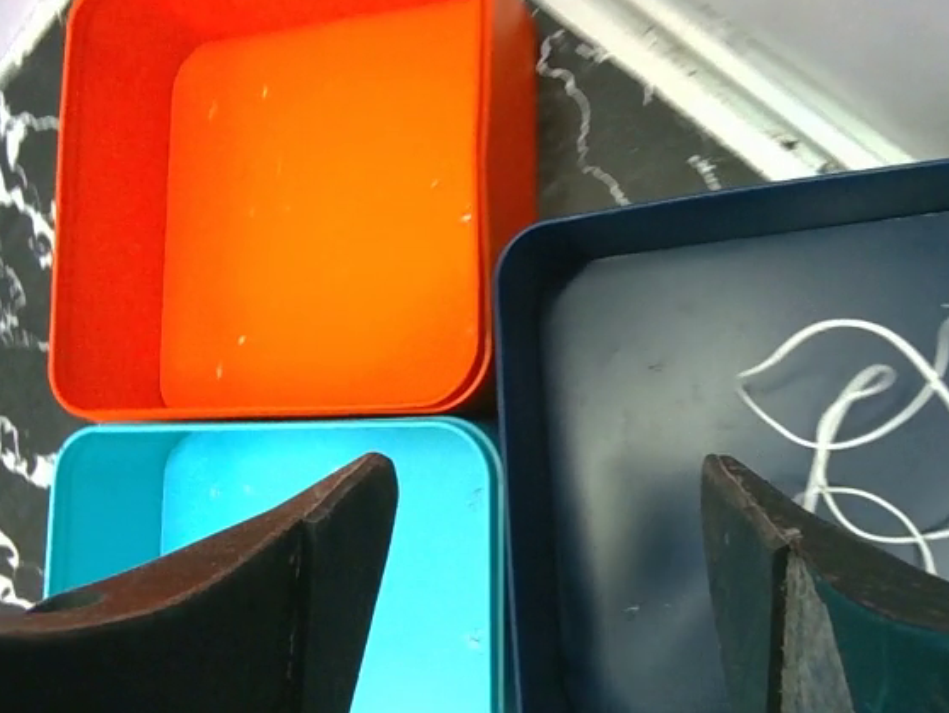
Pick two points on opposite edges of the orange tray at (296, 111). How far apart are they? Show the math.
Actual size ≈ 19.3 cm
Opposite edges: (58, 193), (533, 193)
Size in the image = 533 - 58 = 475 px
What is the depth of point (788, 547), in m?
0.093
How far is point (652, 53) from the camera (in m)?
0.303
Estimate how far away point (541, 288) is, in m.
0.292
